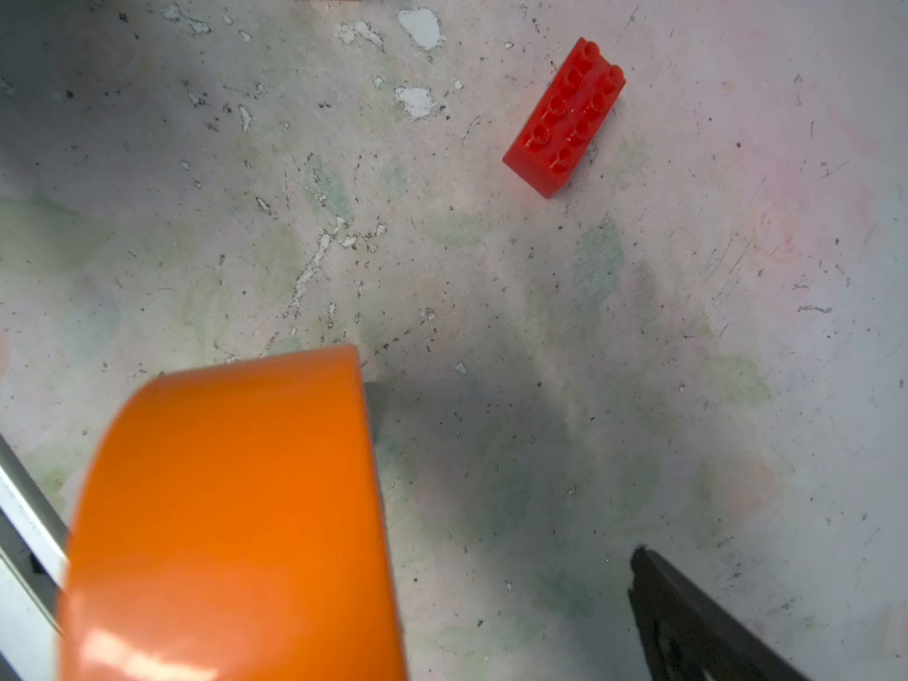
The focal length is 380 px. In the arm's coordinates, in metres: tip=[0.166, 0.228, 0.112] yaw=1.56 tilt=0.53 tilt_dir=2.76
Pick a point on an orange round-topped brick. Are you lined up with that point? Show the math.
Orange round-topped brick: pixel (228, 568)
Spot straight below the gripper: (396, 464)
Error right in the picture ≈ -0.041 m
Error up in the picture ≈ 0.016 m, after correcting for the viewing angle (in raw pixels, the point is below the landing spot)
Picture right, in the arm's axes = (cos(yaw), sin(yaw)) = (cos(1.56), sin(1.56)) = (0.011, 1.000)
Picture up, in the arm's axes = (-sin(yaw), cos(yaw)) = (-1.000, 0.011)
Move = error right · picture right + error up · picture up = -0.041 · (0.011, 1.000) + 0.016 · (-1.000, 0.011) = (-0.016, -0.041) m
Goal = tip + move = (0.166, 0.228) + (-0.016, -0.041) = (0.150, 0.187) m
Distance to move = √((-0.016)² + (-0.041)²) = 0.044 m
Lined up (within 0.02 m)? 0.044 ≥ 0.02, so no
